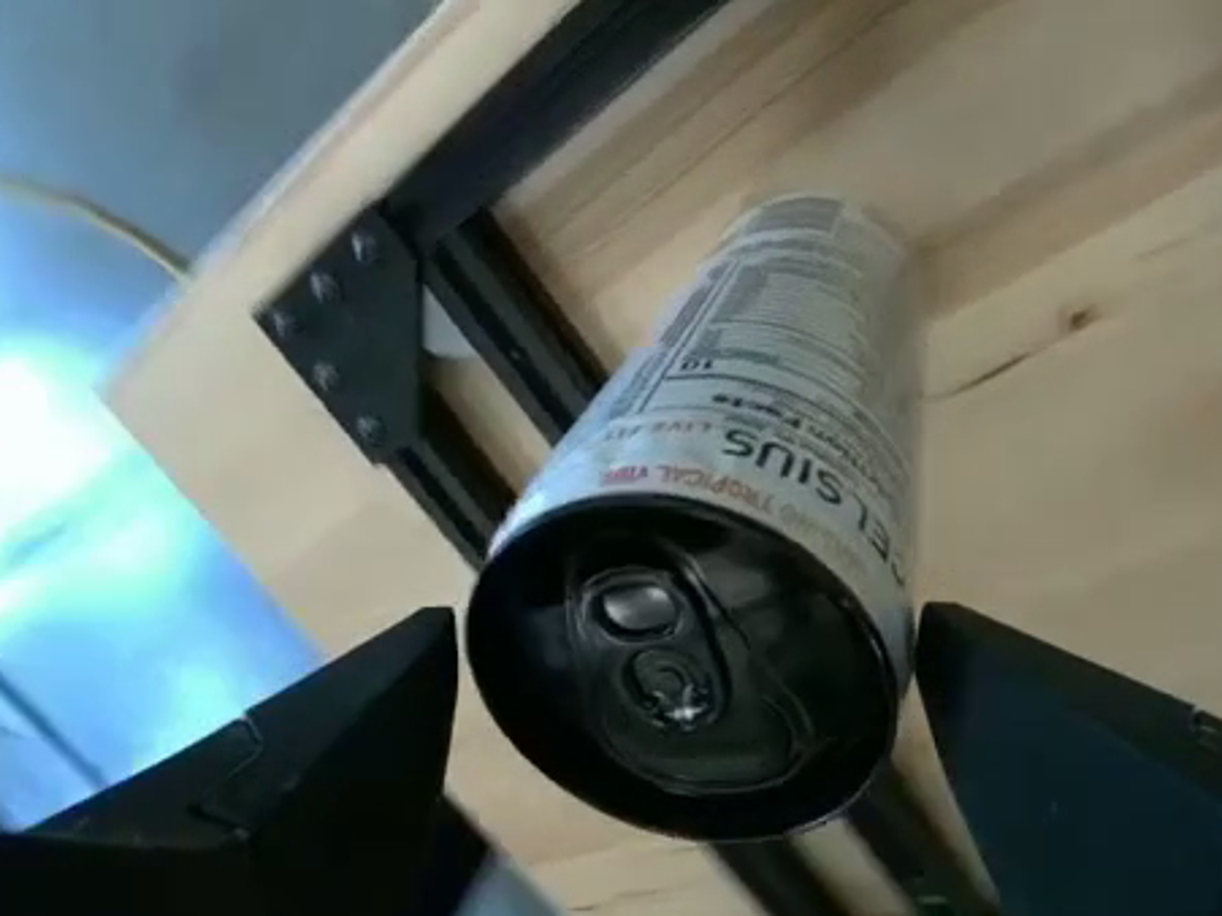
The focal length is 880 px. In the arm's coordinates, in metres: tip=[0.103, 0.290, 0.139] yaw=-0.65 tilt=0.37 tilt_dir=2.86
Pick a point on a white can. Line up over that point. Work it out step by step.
White can: pixel (732, 516)
Going straight down, the gripper lands at: (697, 649)
Gap right in the image ≈ 0.005 m
Gap up in the image ≈ 0.024 m
Image right, in the arm's axes = (cos(yaw), sin(yaw)) = (cos(-0.65), sin(-0.65)) = (0.796, -0.605)
Image up, in the arm's axes = (-sin(yaw), cos(yaw)) = (0.605, 0.796)
Move = gap right · image right + gap up · image up = 0.005 · (0.796, -0.605) + 0.024 · (0.605, 0.796) = (0.018, 0.016) m
New position = tip + move = (0.103, 0.290) + (0.018, 0.016) = (0.121, 0.306) m
Length of the move = √(0.018² + 0.016²) = 0.024 m
Lined up to begin with (within 0.02 m)? 0.024 ≥ 0.02, so no
